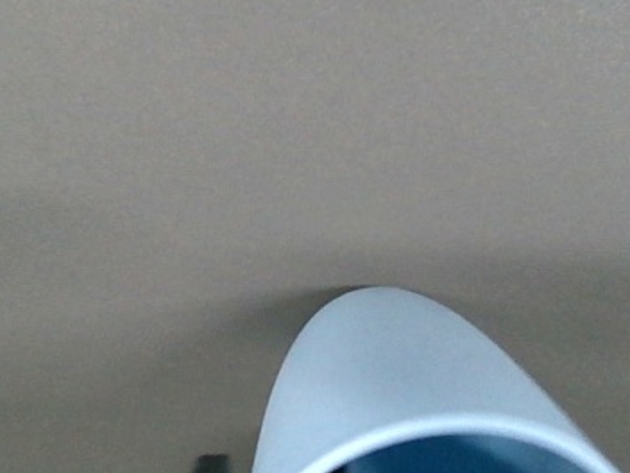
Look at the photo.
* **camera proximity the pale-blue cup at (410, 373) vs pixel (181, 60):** The pale-blue cup at (410, 373).
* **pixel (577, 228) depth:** 21.5 cm.
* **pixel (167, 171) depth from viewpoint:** 20.6 cm.
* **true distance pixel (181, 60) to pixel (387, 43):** 5.9 cm.
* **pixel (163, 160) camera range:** 20.5 cm.
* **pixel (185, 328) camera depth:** 21.8 cm.
